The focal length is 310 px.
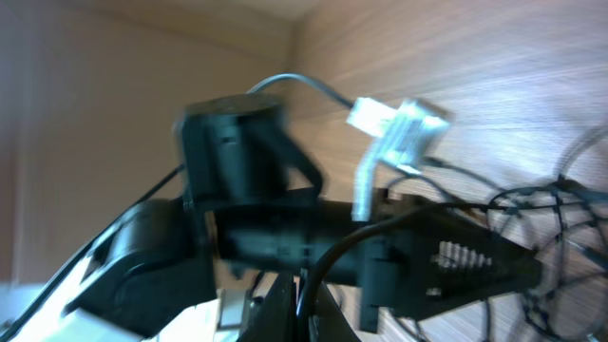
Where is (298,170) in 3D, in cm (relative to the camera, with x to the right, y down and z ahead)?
(-0.1, 0.0, 19.5)

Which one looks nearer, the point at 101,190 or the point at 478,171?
the point at 478,171

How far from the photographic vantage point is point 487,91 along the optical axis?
11.61 inches

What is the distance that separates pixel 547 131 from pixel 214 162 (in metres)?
0.26

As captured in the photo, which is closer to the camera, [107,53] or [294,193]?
[294,193]

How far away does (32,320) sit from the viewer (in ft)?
0.61

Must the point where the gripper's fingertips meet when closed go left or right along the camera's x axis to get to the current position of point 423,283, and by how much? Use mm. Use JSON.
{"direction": "right", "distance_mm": 70}

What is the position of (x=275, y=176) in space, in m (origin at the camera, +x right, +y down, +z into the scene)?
(-0.016, 0.004, 0.192)

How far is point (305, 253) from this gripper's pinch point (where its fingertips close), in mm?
100

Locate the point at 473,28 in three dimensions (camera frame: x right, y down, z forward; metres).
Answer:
(0.179, -0.146, 0.316)

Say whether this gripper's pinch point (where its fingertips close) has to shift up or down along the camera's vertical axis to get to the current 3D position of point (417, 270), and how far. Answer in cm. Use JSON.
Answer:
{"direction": "down", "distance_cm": 2.1}

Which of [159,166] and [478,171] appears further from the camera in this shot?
[159,166]

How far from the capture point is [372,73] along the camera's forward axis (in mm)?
477

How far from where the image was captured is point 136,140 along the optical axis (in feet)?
2.54

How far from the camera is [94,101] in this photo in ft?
2.41

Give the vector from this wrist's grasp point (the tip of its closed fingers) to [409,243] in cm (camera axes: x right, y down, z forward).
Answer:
(5.9, 0.5, 7.1)

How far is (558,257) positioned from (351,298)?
27.0cm

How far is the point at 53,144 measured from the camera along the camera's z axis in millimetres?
727

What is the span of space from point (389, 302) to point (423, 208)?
5.7 centimetres

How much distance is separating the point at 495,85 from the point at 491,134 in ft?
0.15

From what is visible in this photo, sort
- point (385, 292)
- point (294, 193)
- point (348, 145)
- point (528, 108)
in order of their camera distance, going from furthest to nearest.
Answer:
point (348, 145) > point (528, 108) > point (294, 193) > point (385, 292)

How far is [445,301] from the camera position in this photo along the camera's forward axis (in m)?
0.18

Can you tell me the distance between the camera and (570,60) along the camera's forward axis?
234mm

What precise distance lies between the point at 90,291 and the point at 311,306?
166mm

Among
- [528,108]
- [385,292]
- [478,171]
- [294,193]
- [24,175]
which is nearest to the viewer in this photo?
[385,292]

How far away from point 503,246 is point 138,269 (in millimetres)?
211

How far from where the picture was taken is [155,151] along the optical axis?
0.79 metres
